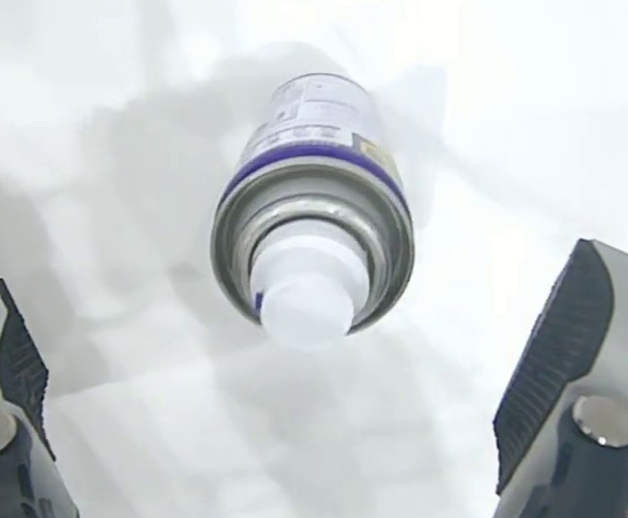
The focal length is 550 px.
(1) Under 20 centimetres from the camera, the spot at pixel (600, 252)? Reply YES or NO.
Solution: YES.
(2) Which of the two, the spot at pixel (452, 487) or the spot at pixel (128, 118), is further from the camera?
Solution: spot at pixel (452, 487)
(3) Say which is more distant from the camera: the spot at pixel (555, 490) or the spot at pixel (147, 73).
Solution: spot at pixel (147, 73)
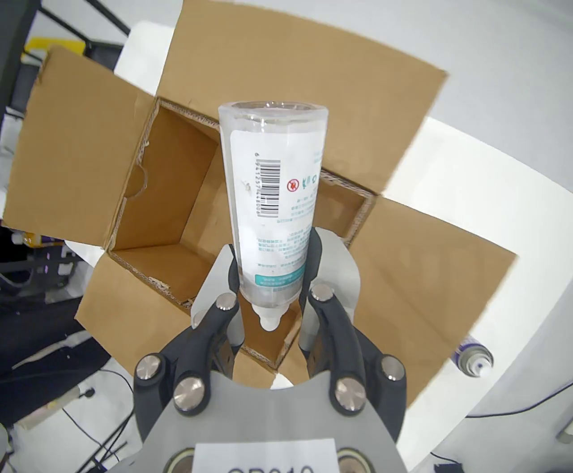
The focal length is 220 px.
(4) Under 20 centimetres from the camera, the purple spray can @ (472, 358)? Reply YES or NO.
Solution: NO.
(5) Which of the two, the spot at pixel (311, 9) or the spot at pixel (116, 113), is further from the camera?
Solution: spot at pixel (311, 9)
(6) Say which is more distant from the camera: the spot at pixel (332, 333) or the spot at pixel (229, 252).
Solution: spot at pixel (229, 252)
